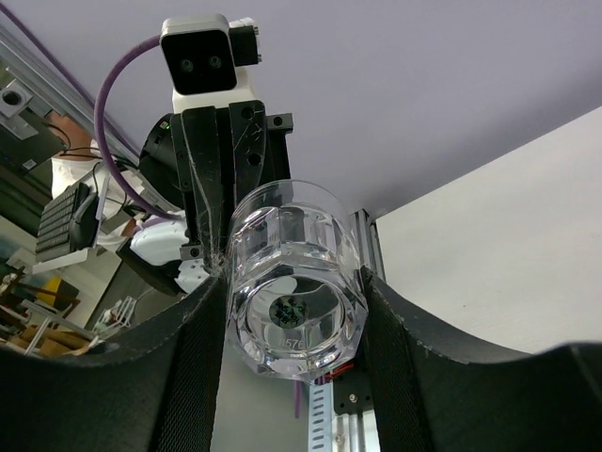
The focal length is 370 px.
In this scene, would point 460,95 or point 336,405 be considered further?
point 460,95

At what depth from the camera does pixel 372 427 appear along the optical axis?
18.34 inches

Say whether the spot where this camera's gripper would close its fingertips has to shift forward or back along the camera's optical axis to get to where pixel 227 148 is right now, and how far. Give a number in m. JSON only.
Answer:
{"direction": "forward", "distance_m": 0.073}

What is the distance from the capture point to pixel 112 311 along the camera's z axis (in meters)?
3.503

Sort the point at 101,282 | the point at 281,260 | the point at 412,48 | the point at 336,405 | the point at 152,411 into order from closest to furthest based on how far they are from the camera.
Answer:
1. the point at 152,411
2. the point at 281,260
3. the point at 336,405
4. the point at 412,48
5. the point at 101,282

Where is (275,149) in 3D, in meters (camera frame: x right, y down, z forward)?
(-0.017, -0.053, 0.250)

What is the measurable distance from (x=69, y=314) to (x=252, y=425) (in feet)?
13.707

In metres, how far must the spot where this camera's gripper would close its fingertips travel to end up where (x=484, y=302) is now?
0.417

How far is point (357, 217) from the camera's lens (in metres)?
0.780

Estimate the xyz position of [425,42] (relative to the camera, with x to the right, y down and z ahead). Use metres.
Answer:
(0.200, -0.291, 0.578)

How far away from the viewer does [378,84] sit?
0.625 m

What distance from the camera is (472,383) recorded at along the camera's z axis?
5.2 centimetres

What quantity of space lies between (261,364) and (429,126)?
641 mm

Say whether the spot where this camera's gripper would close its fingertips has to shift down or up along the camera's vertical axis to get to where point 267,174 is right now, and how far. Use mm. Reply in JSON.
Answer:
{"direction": "up", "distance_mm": 52}

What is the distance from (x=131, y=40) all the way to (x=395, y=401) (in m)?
0.662

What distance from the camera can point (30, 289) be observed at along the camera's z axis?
3.847m

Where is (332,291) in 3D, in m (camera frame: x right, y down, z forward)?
(0.011, 0.021, 0.120)

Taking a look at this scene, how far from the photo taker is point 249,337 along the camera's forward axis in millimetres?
125

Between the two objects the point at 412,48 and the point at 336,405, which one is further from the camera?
the point at 412,48

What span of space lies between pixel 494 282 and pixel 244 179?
0.420 metres

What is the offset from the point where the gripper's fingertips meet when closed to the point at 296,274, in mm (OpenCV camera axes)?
(1, -6, -32)

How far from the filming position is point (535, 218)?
1.677 ft

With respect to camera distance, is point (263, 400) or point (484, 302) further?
point (263, 400)

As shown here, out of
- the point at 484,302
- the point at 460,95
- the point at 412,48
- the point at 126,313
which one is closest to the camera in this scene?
the point at 484,302

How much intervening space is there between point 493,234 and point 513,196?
0.074 meters

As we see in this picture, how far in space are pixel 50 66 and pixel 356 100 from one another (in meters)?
0.521

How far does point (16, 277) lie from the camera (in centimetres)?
382.2
